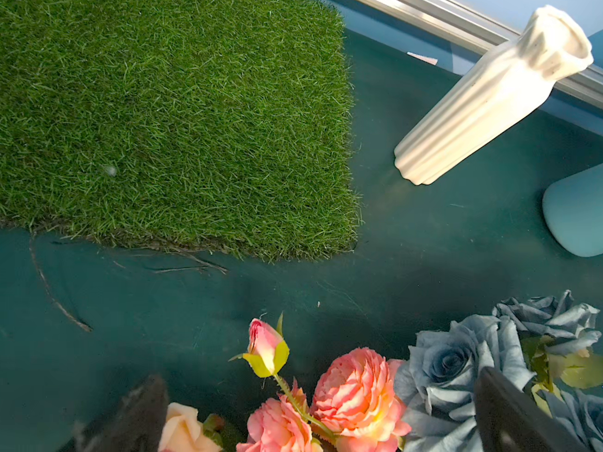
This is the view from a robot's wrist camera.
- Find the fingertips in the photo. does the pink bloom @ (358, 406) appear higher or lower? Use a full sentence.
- The pink bloom @ (358, 406) is lower in the photo.
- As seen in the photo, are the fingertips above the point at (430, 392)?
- Yes.
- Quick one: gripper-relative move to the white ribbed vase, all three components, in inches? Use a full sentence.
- The end effector reaches the white ribbed vase with its fingertips after moving 5.3 inches right, 2.1 inches up and 6.7 inches forward.
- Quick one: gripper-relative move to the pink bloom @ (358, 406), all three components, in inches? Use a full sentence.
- The end effector reaches the pink bloom @ (358, 406) with its fingertips after moving 1.0 inches right, 4.6 inches down and 2.4 inches forward.
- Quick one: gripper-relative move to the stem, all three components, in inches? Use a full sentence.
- The end effector reaches the stem with its fingertips after moving 0.1 inches right, 5.4 inches down and 2.3 inches forward.
